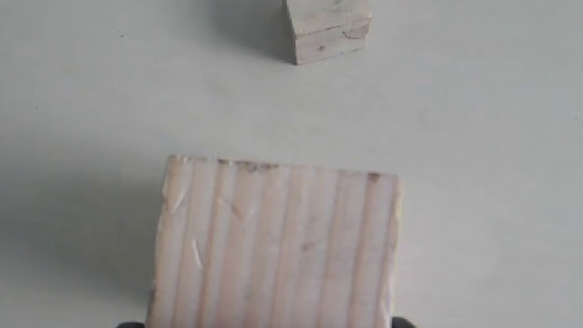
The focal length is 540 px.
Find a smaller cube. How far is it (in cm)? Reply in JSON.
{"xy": [274, 299], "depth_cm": 10.2}
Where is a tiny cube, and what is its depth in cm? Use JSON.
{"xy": [325, 15], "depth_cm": 26.6}
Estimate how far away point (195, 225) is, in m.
0.105
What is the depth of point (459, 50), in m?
0.301
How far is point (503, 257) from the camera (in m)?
0.291
